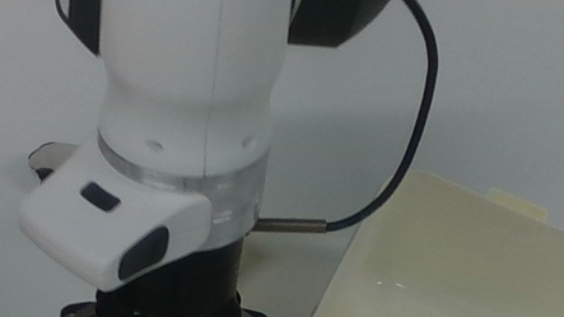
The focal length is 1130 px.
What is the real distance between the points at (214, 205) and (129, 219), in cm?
4.5
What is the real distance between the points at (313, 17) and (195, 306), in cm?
16.4
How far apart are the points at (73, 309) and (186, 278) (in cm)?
10.1
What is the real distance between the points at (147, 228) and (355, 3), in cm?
16.9
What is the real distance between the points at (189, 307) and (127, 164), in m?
0.096
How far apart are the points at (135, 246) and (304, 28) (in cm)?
16.1
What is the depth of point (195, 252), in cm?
59.3
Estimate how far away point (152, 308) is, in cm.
61.1
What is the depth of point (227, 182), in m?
0.549
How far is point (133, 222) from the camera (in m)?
0.539
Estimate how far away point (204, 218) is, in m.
0.554
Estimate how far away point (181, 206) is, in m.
0.543
